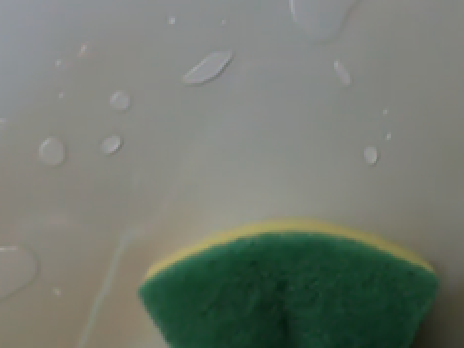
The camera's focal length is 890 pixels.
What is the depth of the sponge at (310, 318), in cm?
18.3
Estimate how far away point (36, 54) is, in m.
0.256
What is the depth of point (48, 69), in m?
0.256
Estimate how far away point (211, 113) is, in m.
0.260
